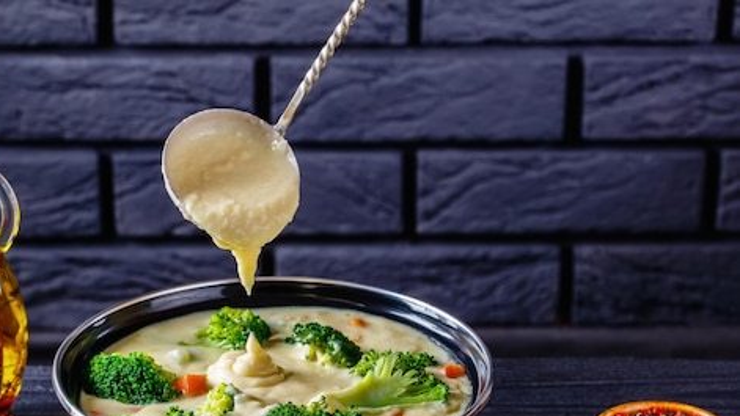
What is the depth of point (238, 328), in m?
1.156
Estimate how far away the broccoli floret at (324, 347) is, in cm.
113.7
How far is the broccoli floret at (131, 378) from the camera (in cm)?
109.5
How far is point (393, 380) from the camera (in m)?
1.083
